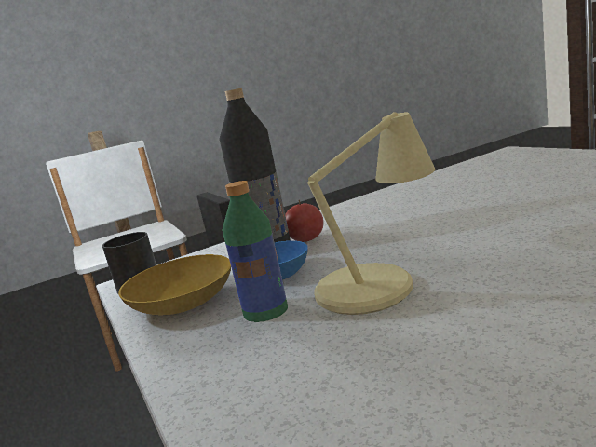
what is distance of point x=128, y=238 to the camera
[m] Tell me briefly.
Approximately 0.942 meters.
What distance is the bottle @ x=252, y=160 from the camera at, in m? Answer in a sentence.
It's 0.867 meters away.
Based on this photo, what's the distance between the bowl @ x=176, y=284 and point x=149, y=250, in m? Tell me briefly.
Roughly 0.089 meters in a straight line.
How far is it from the mug @ x=128, y=256 over to the bottle @ x=252, y=160, in m? Answer in a sentence.
They're about 0.275 meters apart.
Please tell me the depth of the bowl @ x=176, y=284 as seen from the camera. [m] Tell me briefly.
Maybe 0.870 meters.
What's the spatial distance between point x=255, y=251 and point x=180, y=291, in m? Answer in a sentence.
I'd say 0.248 meters.
